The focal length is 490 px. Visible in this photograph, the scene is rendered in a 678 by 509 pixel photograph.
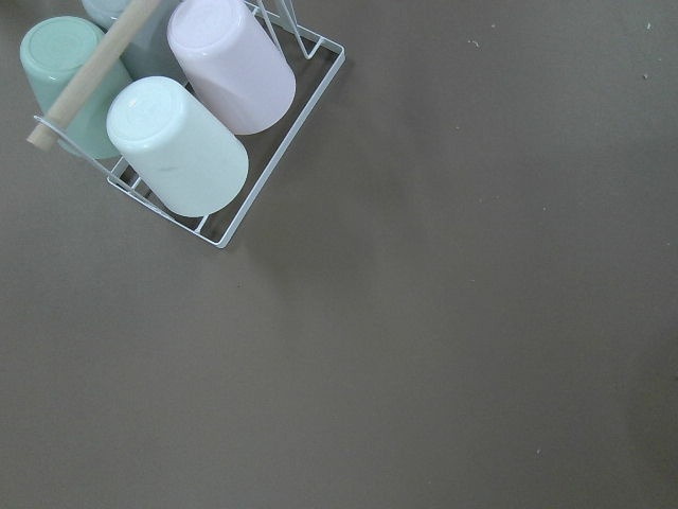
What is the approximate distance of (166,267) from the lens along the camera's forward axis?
45.5 cm

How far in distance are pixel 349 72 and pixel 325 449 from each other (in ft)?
1.15

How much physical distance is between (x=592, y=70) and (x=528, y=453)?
0.35 metres

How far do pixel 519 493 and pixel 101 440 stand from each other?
35.1cm

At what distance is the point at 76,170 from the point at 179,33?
0.762 feet

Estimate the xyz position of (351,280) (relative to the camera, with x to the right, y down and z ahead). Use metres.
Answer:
(0.010, 0.020, 0.438)

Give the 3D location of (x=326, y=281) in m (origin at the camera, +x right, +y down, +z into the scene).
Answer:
(-0.011, 0.021, 0.439)

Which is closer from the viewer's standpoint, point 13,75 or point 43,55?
point 43,55

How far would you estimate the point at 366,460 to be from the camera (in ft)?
1.32

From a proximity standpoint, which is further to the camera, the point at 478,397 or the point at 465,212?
the point at 465,212

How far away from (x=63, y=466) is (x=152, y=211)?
9.27 inches

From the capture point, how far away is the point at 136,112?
0.31 meters

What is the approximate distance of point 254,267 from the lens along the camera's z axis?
44.8cm

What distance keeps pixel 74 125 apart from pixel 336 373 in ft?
0.90

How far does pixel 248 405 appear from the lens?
0.42m

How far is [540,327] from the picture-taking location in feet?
1.36

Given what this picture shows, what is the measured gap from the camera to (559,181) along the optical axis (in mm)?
443

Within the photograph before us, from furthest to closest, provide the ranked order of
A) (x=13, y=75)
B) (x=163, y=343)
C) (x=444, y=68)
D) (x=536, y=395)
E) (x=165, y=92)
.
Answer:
(x=13, y=75) → (x=444, y=68) → (x=163, y=343) → (x=536, y=395) → (x=165, y=92)

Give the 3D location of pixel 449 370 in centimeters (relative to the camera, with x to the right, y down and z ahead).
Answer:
(9.2, 9.5, 41.4)

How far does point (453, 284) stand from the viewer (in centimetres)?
43.0

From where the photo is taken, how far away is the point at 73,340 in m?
0.45

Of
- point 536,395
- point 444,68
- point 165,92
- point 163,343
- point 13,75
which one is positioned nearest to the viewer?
point 165,92

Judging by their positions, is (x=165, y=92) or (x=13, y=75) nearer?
(x=165, y=92)
